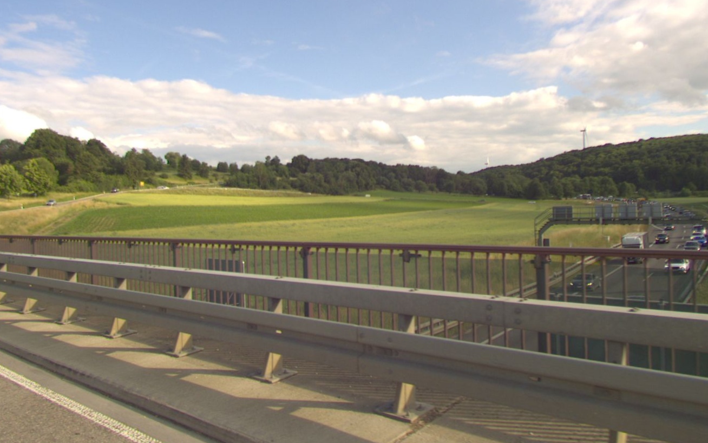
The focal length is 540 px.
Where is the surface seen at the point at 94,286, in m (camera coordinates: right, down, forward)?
(-4.06, 0.99, 8.28)

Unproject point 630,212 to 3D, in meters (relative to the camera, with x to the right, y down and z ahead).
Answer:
(24.04, -0.83, 48.42)

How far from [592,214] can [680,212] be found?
6.72 m

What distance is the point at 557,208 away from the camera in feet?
170

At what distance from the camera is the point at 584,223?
49.8m

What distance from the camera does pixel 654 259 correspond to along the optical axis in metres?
3.64

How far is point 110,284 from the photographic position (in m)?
8.08

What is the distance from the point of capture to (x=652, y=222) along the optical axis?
46666 millimetres

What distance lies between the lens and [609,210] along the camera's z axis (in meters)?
49.4

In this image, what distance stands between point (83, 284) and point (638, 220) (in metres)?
48.0

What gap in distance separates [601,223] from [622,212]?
6.71ft

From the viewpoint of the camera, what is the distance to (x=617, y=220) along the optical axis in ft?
158

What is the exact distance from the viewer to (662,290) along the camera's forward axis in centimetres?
358

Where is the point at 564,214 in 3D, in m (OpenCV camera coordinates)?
(19.56, -0.69, 51.41)

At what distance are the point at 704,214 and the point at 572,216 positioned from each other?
1009cm

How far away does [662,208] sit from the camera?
153 ft
